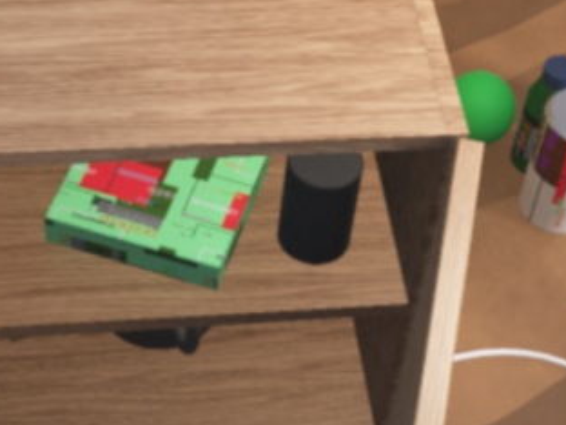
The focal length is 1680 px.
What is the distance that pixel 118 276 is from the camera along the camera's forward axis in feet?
3.283

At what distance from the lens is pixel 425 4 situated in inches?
37.71

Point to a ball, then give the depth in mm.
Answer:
(485, 106), 1473 mm

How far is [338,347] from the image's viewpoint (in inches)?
45.85

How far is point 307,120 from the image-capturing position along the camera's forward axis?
2.925 feet
